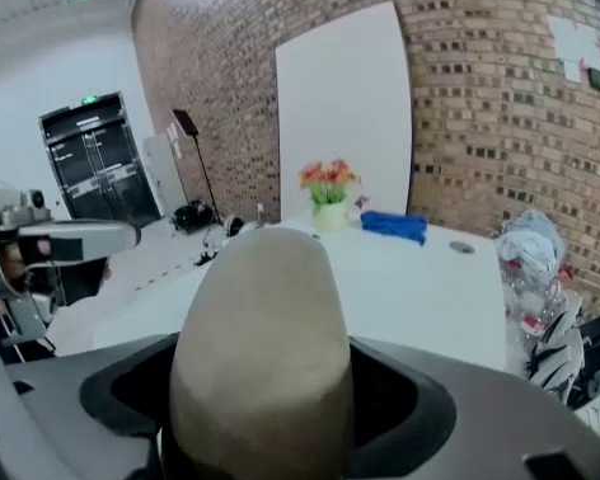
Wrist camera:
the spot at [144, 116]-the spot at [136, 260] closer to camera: The spot at [136, 260]
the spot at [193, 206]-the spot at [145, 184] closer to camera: The spot at [193, 206]
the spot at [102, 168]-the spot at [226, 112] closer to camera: The spot at [226, 112]
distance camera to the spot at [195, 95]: 1.93 metres
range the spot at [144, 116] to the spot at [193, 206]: 2.84 metres
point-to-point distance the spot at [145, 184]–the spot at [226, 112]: 3.36 metres
